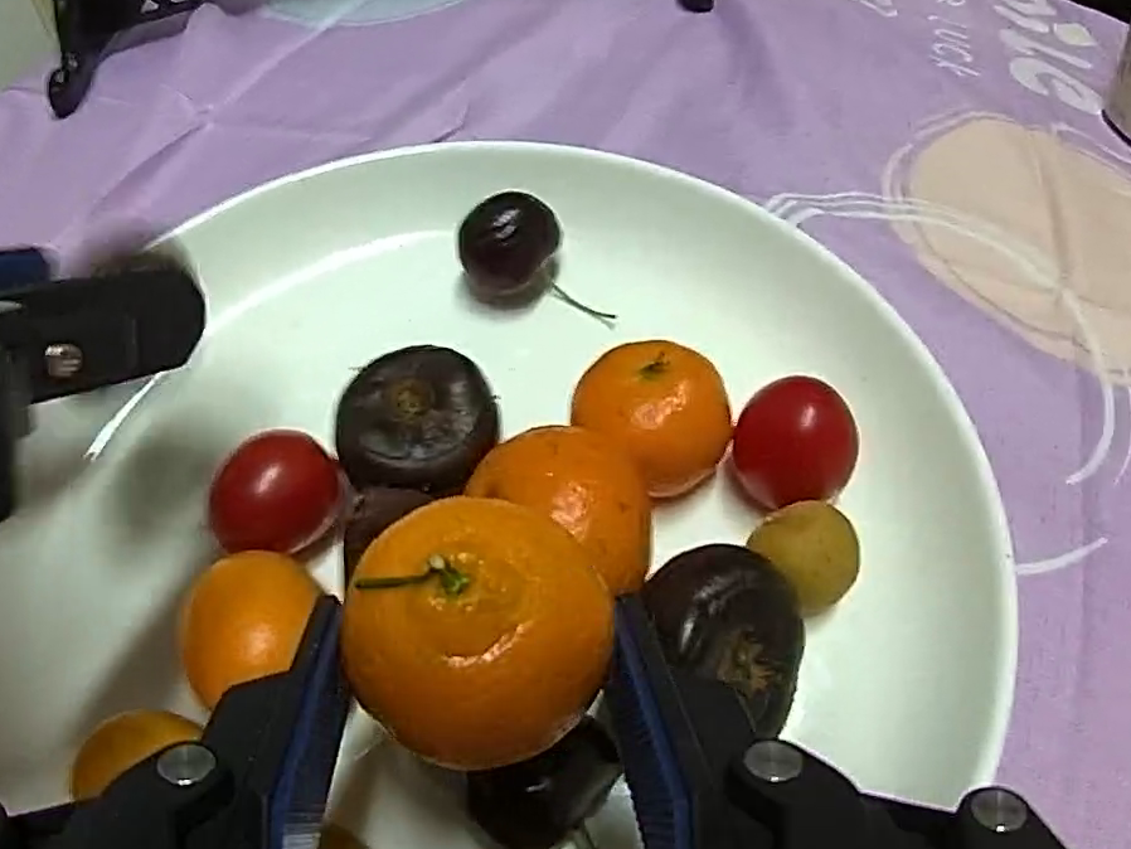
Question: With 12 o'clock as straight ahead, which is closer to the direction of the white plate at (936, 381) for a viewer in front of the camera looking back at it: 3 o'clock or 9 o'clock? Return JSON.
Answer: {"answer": "9 o'clock"}

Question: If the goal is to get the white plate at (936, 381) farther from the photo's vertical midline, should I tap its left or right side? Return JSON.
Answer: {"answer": "left"}

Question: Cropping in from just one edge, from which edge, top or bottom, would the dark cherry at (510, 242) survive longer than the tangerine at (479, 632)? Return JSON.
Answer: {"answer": "bottom"}

